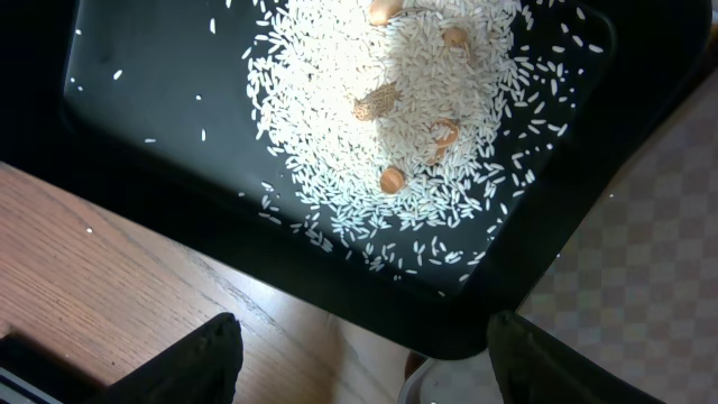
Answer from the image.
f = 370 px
How far to the side of the end effector does the black tray @ x=147, y=67 lie, in cm? Reply in plain English. Something like 11.1 centimeters left.
how far ahead along the gripper direction is the black tray @ x=147, y=67
In cm, please. Reply in plain English. Roughly 12.9 centimeters.
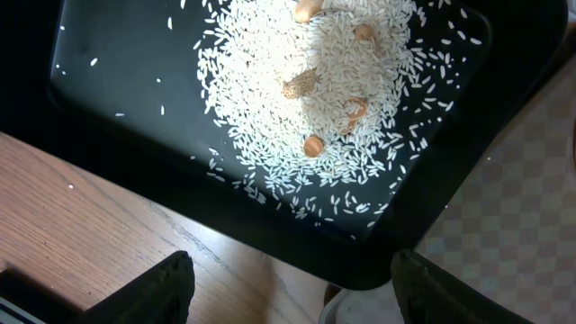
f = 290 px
How far to the side of the end effector does the black tray @ x=135, y=107 lie, in cm? Reply in plain English. Something like 10.5 centimeters left.
how far ahead along the gripper direction is the black tray @ x=135, y=107
In cm, please. Reply in plain English. Roughly 12.3 centimeters.
